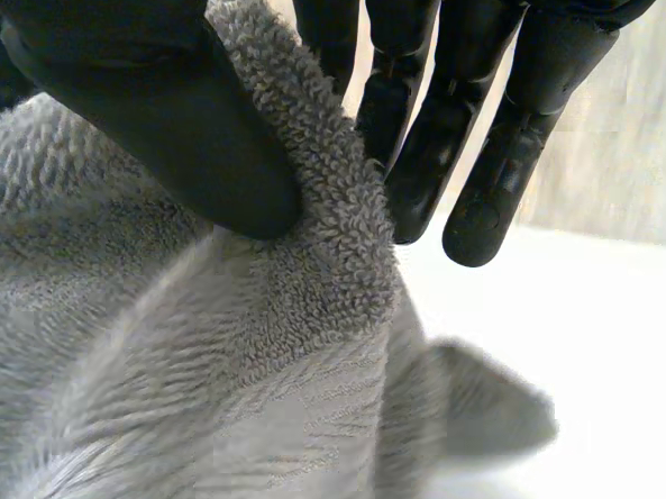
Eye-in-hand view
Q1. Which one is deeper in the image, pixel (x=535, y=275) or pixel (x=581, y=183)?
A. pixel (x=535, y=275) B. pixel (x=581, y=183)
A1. B

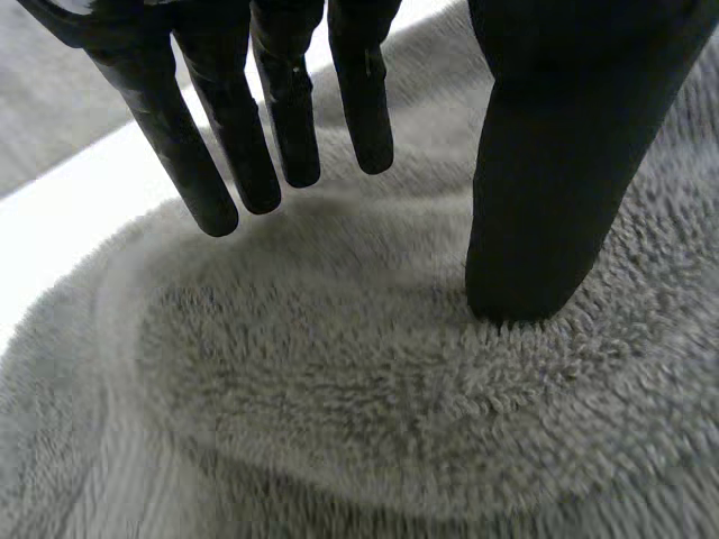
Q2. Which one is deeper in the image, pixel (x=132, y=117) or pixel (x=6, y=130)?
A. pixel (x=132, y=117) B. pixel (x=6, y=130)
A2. A

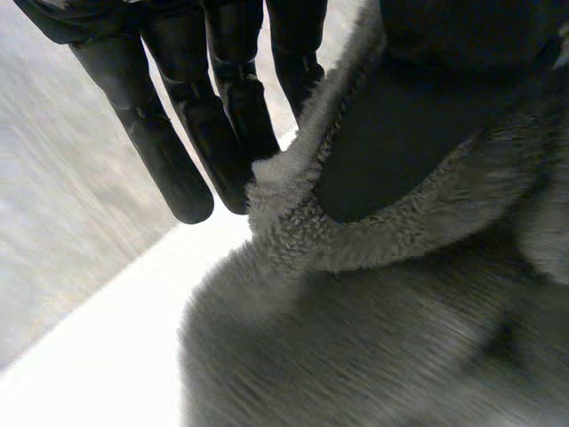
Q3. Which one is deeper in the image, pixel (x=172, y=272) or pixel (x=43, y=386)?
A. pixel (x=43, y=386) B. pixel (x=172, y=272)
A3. B

